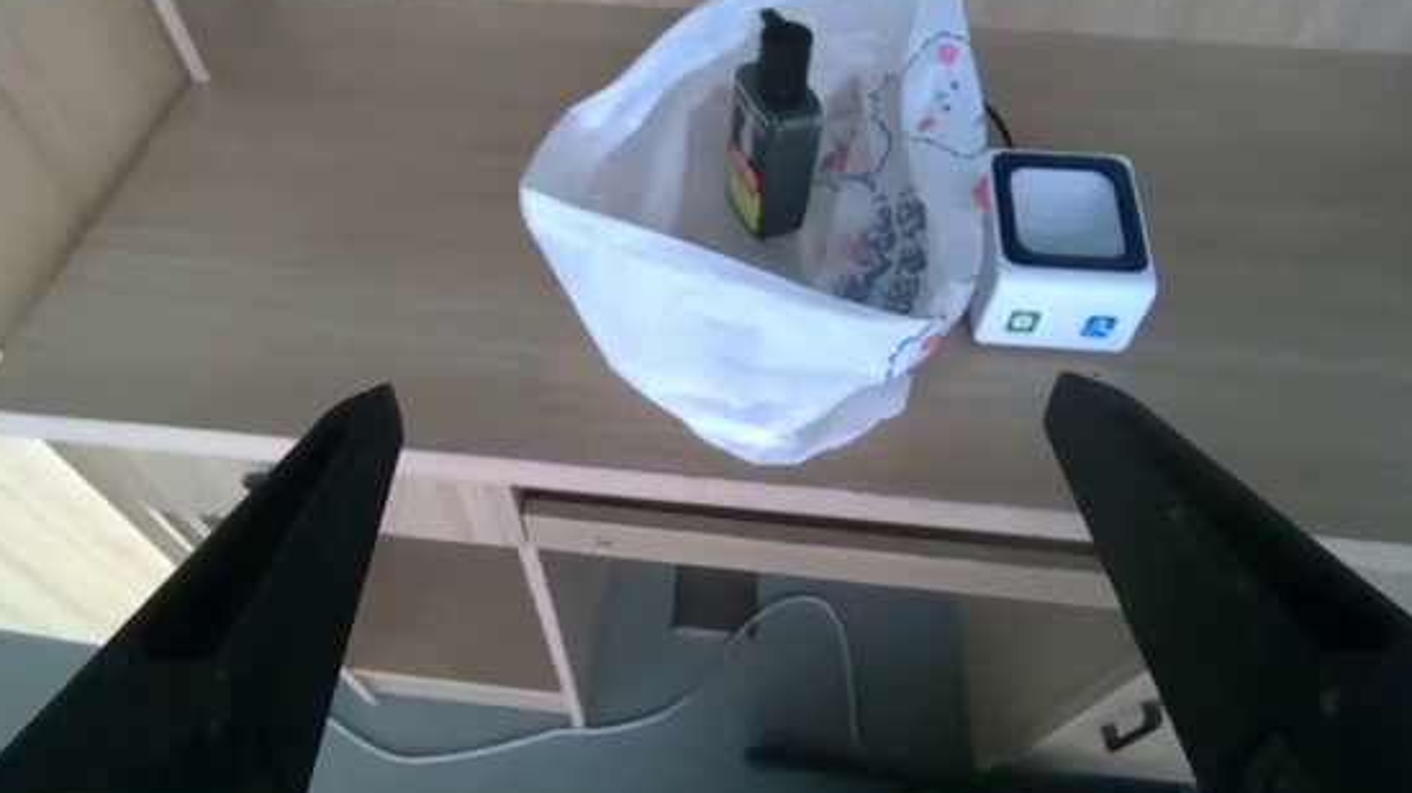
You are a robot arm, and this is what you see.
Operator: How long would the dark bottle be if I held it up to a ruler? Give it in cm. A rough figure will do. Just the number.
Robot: 14
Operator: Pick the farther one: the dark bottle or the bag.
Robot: dark bottle
